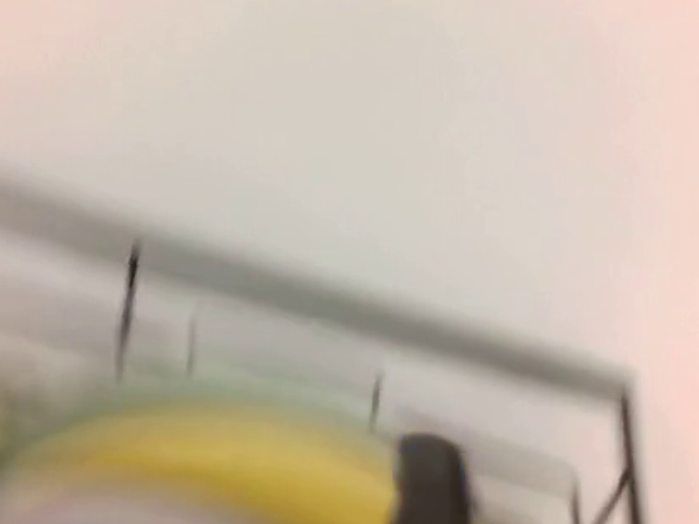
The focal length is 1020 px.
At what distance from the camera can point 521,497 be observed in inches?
18.37

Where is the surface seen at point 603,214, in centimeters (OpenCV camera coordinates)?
(8.4, -1.6, 34.3)

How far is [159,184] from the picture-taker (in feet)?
1.191

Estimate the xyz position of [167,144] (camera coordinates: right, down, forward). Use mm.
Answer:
(-62, -40, 347)

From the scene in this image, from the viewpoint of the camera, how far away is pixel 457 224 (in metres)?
0.357

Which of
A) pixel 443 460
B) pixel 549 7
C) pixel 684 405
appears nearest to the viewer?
pixel 443 460

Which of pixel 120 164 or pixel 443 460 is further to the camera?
pixel 120 164

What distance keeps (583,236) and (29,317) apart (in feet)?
0.746

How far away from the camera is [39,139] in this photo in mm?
352

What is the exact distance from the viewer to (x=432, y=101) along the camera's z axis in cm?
31.8

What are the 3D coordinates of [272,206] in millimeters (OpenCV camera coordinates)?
(-28, -20, 365)

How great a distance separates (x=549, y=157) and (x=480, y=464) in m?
0.183

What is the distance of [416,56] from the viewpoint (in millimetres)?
306

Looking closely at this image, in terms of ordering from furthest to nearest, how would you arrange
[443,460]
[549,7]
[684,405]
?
[684,405] > [549,7] > [443,460]

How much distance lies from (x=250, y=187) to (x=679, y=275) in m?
0.152

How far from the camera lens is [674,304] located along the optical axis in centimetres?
37.1

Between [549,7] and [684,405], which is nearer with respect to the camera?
[549,7]

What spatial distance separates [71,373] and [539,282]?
19.9 centimetres

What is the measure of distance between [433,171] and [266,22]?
0.077 metres

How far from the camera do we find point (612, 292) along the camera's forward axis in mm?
372

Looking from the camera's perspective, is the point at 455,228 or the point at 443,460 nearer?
the point at 443,460

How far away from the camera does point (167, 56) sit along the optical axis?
1.038ft

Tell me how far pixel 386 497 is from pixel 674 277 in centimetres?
16.2
